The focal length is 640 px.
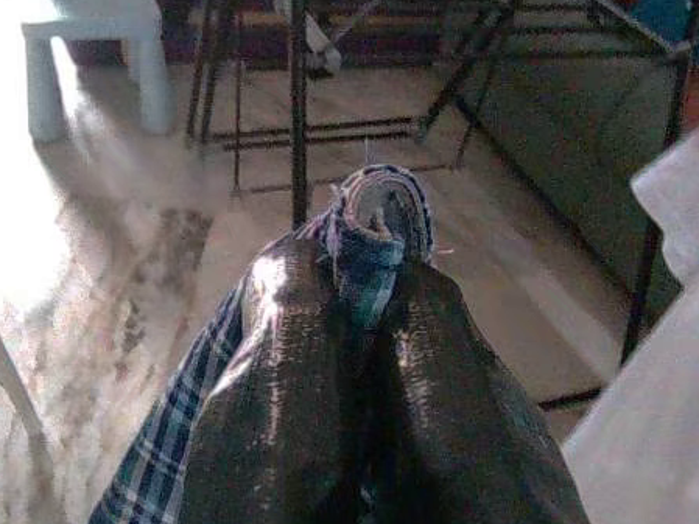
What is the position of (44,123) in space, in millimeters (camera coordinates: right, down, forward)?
(-604, -274, 1212)

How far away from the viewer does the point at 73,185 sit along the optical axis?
1.149 m

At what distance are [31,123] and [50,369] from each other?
22.71 inches

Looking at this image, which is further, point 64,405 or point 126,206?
point 126,206

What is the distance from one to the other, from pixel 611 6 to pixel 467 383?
957 mm

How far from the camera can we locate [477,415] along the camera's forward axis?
62 millimetres

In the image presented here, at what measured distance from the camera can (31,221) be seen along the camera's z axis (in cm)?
106.6

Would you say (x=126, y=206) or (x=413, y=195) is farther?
(x=126, y=206)

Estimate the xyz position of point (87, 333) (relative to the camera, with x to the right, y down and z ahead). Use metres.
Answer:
(-0.389, 0.107, 0.926)

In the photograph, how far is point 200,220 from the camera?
1.145 metres

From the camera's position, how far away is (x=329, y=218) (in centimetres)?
8.2

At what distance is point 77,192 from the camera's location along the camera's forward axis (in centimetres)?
113.9

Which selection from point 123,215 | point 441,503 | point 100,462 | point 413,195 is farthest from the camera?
point 123,215

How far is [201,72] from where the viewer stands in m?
1.108

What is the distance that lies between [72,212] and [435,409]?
45.55 inches

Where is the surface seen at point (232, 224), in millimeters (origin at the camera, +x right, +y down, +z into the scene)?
(-214, -68, 1155)

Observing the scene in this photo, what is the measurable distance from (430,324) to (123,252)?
1056 millimetres

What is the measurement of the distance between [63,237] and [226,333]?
3.472 feet

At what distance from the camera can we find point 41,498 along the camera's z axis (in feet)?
2.463

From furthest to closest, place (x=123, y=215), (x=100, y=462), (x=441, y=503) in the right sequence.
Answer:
(x=123, y=215)
(x=100, y=462)
(x=441, y=503)

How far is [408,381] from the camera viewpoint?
66 millimetres

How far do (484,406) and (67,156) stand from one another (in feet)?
4.252

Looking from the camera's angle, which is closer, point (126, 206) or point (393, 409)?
point (393, 409)
